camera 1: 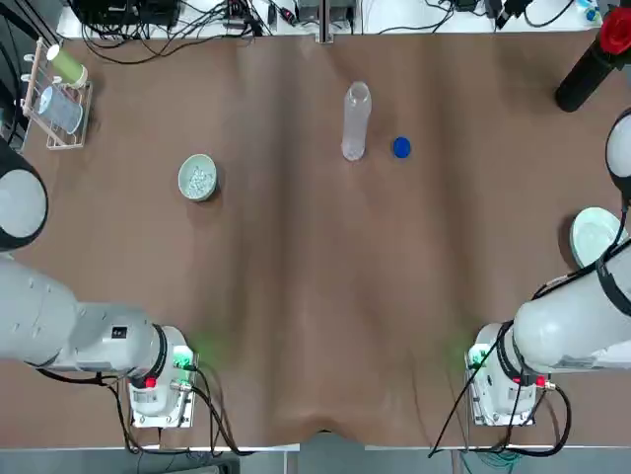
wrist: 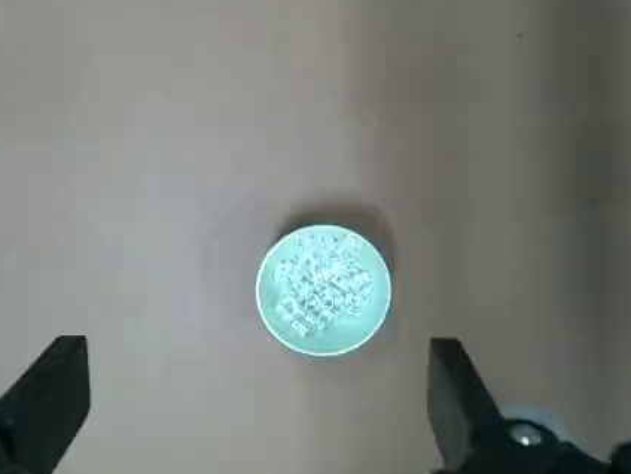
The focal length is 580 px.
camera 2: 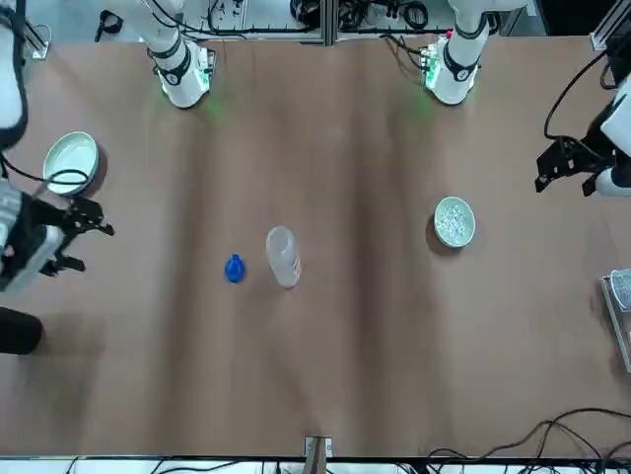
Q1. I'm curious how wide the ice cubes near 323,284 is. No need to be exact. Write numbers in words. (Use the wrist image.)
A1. Ten centimetres.

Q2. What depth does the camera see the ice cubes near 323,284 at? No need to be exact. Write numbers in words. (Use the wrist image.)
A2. Sixty-one centimetres.

